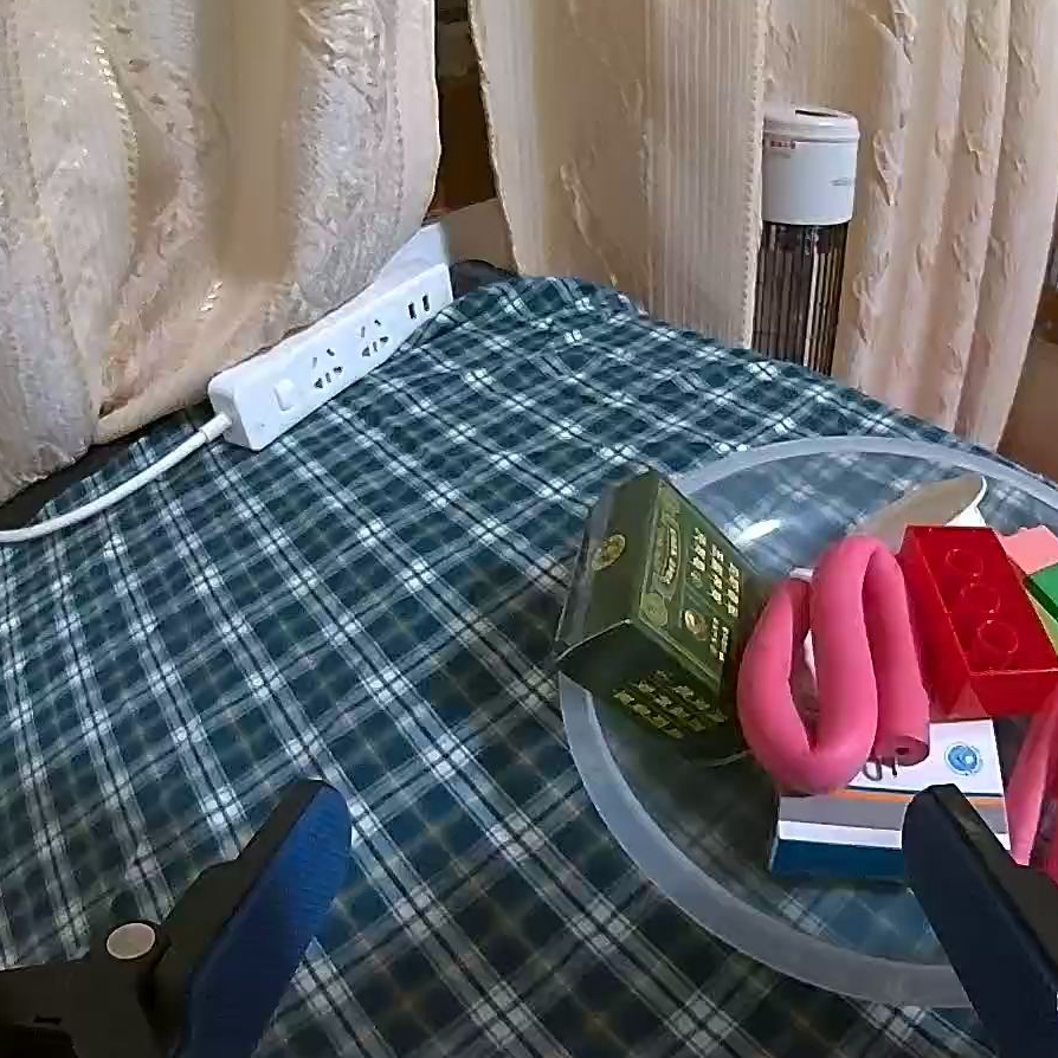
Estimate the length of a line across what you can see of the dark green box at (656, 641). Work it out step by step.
True size ≈ 7.3 cm
Opposite edges: (646, 727), (676, 490)
Size in the image = √((676 − 646)² + (727 − 490)²) = 239 px
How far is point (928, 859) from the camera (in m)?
0.099
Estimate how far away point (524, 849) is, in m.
0.208
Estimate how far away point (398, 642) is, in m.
0.268
